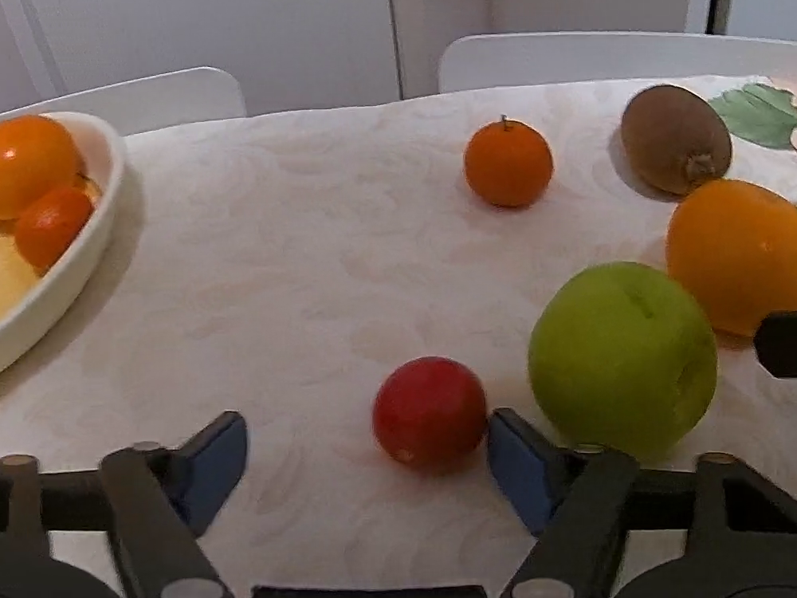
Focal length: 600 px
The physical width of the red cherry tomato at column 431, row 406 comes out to 3.1 centimeters.
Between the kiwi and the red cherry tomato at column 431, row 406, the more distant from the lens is the kiwi.
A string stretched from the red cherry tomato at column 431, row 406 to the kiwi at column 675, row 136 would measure 15.8 centimeters.
